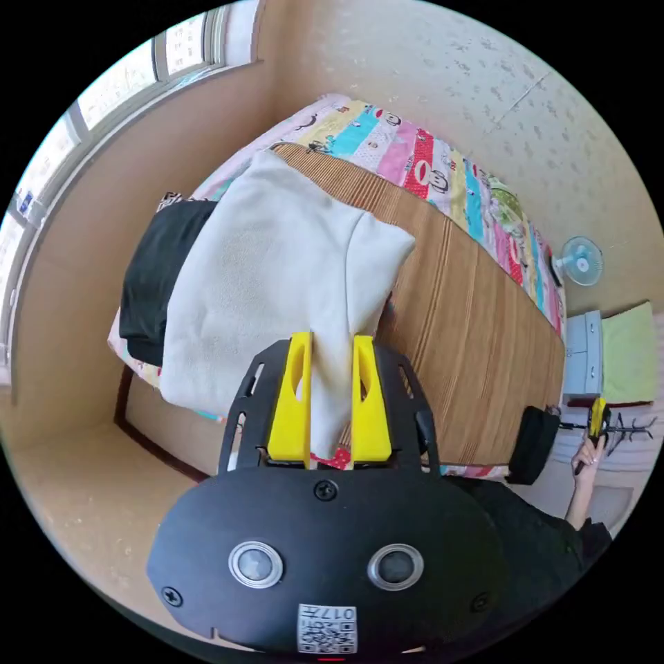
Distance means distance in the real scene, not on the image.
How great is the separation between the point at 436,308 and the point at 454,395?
0.274 meters

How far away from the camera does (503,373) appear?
1.916 ft

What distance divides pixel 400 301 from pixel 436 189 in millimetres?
599

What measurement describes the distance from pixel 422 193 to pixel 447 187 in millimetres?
220

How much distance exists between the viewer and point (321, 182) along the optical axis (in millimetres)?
501

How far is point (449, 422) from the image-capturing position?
50.6 centimetres

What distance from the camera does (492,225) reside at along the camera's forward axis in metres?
0.718

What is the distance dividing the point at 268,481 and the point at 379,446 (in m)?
0.040

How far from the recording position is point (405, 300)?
0.508 meters

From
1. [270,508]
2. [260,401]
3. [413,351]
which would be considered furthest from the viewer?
[413,351]

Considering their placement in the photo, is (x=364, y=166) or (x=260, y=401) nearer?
(x=260, y=401)

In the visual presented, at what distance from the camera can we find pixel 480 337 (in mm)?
566

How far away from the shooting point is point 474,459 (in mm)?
521

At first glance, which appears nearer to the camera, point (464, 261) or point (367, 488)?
point (367, 488)

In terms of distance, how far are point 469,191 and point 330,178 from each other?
77.5cm

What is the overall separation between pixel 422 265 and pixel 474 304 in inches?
9.80

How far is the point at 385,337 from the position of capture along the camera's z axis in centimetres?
48.1

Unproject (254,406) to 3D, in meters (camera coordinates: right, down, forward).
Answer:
(-0.034, 0.029, 0.075)

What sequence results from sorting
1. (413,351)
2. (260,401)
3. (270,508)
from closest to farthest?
(270,508)
(260,401)
(413,351)

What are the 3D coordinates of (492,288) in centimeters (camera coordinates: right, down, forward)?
(63.2, -19.8, 62.1)

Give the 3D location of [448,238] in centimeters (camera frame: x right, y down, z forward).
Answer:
(41.2, -36.3, 58.5)

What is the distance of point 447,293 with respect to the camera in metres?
0.550

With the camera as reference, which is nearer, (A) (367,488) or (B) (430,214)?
(A) (367,488)
